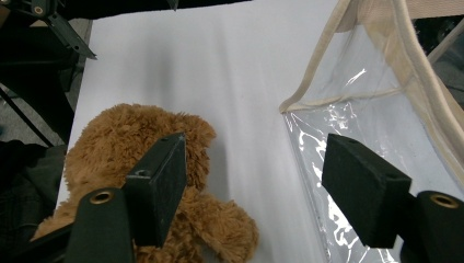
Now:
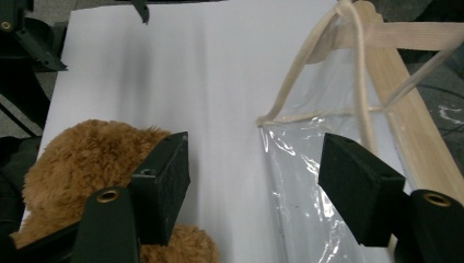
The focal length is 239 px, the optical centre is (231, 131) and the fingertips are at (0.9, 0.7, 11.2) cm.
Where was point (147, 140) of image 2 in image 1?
[180, 120]
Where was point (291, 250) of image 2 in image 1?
[329, 232]
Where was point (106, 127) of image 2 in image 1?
[141, 108]
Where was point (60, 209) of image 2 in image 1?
[106, 178]
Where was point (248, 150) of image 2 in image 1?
[274, 136]
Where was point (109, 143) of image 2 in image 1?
[147, 119]
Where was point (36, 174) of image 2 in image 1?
[77, 152]
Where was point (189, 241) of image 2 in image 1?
[232, 213]
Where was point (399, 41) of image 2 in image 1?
[422, 10]
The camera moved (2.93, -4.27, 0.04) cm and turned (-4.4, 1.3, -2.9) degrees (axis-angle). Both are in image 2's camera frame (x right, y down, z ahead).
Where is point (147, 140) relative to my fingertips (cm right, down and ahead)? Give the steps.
In image 1: (180, 120)
Lens distortion: small
With the camera's turn undone = (180, 120) rotated by (4.4, -1.3, 2.9) degrees = (175, 99)
Disparity in y = 99 - 140 = -41 px
Pixels from centre = 99 - 131 = -32 px
Depth = (focal length * move down - pixels from centre * move ahead) / disparity = (239 * (-4.27) - (-32) * 0.04) / (-41) = (-1020.53 - (-1.28)) / (-41) = -1019.25 / (-41) = 24.9 cm
Right of the camera: about -8.9 cm
Down from the camera: about 1.0 cm
From the fingertips = (right, down, depth) - fingertips = (-8.9, 1.0, 24.9) - (0.9, 0.7, 11.2) = (-9.8, 0.3, 13.7) cm
Between the fingers? no
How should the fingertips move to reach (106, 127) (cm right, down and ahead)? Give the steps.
In image 1: (141, 108)
Lens distortion: small
With the camera's turn undone = (141, 108) rotated by (4.4, -1.3, 2.9) degrees = (135, 84)
Disparity in y = 84 - 127 = -43 px
Pixels from centre = 84 - 131 = -47 px
Depth = (focal length * move down - pixels from centre * move ahead) / disparity = (239 * (-4.27) - (-47) * 0.04) / (-43) = (-1020.53 - (-1.88)) / (-43) = -1018.65 / (-43) = 23.7 cm
Right of the camera = (x - centre x) * depth / focal length = (106 - 231) * 23.7 / 239 = -12.4 cm
Down from the camera = (y - centre y) * depth / focal length = (127 - 131) * 23.7 / 239 = -0.4 cm
From the fingertips = (right, down, depth) - fingertips = (-12.4, -0.4, 23.7) - (0.9, 0.7, 11.2) = (-13.3, -1.1, 12.5) cm
Between the fingers? no
